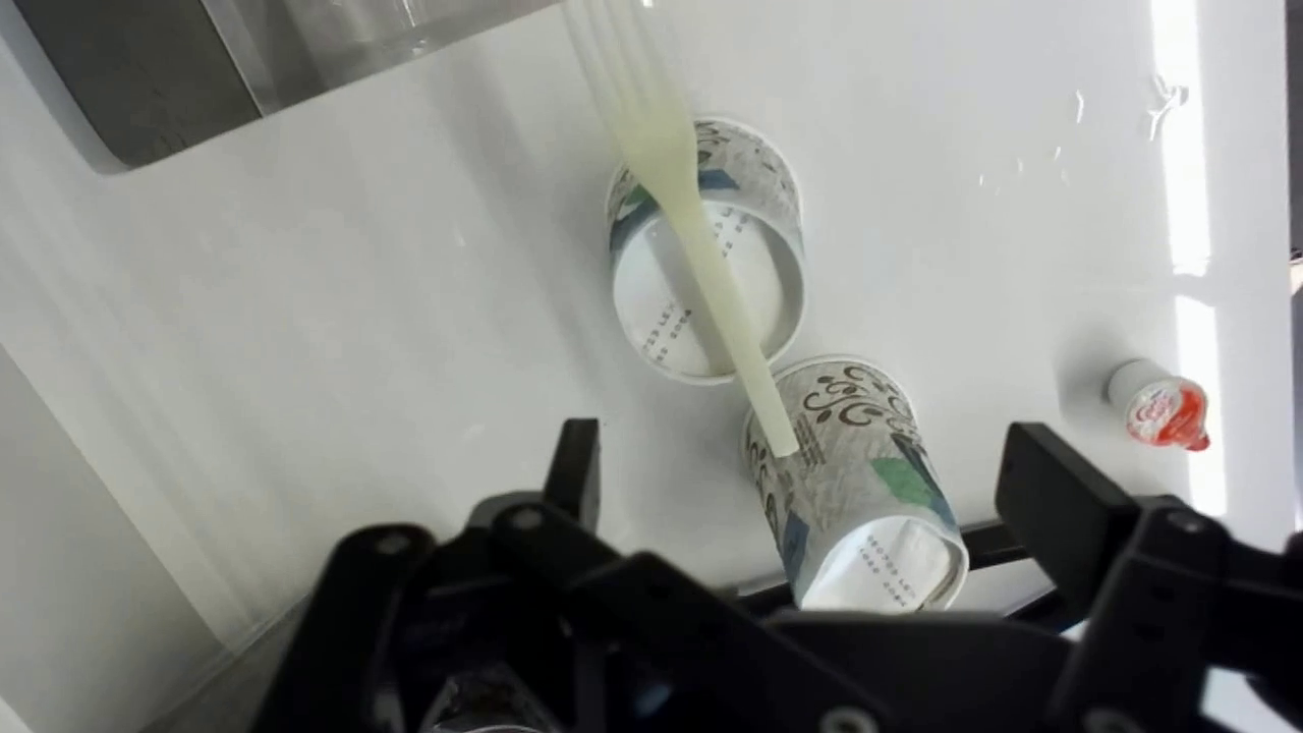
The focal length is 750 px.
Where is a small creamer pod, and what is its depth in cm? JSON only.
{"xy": [1160, 401], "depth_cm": 32.9}
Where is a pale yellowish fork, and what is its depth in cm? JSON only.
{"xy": [702, 239], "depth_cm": 22.1}
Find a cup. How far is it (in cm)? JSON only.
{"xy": [748, 269], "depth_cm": 22.8}
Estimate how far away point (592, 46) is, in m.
0.207
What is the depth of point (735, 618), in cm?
8.7
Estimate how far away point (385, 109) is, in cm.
32.2
